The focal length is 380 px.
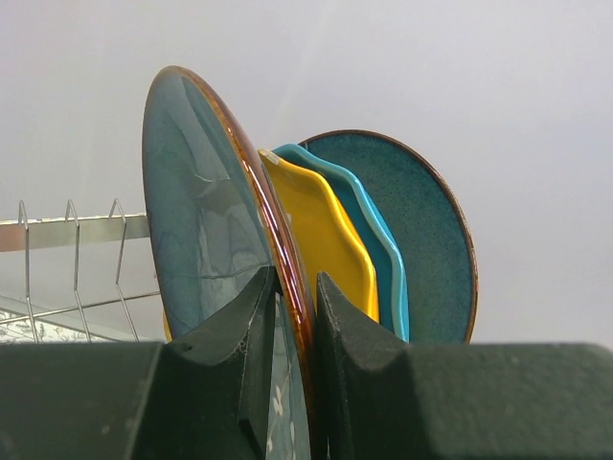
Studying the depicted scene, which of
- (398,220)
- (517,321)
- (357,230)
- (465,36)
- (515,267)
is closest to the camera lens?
(357,230)

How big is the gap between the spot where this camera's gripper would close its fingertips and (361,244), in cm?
5.2

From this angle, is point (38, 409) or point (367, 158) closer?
point (38, 409)

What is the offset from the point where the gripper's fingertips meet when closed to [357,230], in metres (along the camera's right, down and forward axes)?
(0.032, -0.020, 0.047)

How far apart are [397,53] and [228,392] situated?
38.2 cm

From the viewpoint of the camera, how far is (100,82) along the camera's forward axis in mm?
390

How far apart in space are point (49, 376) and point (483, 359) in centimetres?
3.8

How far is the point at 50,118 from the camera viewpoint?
414mm

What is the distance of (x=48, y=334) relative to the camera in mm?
567

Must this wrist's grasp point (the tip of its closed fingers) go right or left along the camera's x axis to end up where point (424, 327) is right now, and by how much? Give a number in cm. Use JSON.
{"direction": "right", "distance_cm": 7.6}

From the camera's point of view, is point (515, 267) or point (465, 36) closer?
point (465, 36)

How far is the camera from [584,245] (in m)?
0.502

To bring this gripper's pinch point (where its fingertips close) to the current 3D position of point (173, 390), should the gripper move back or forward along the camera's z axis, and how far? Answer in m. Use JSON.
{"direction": "back", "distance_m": 0.105}

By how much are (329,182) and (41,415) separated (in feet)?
0.612

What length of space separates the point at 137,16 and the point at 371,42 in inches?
8.85

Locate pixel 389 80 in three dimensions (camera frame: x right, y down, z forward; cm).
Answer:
(9.3, -15.7, 38.4)

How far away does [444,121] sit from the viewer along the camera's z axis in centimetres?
40.7

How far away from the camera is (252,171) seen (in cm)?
11.7

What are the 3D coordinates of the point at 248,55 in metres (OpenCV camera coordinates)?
(-0.050, -0.178, 0.373)

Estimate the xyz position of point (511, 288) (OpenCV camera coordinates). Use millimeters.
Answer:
(318, 83, 556)

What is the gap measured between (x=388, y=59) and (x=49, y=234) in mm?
336

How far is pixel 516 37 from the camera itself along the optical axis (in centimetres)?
35.5

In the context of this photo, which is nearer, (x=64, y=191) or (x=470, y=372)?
(x=470, y=372)

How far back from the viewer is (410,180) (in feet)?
0.766

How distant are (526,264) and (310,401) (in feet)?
1.746

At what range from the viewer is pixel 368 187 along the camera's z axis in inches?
10.03

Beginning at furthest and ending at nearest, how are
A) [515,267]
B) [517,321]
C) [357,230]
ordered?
[517,321] → [515,267] → [357,230]
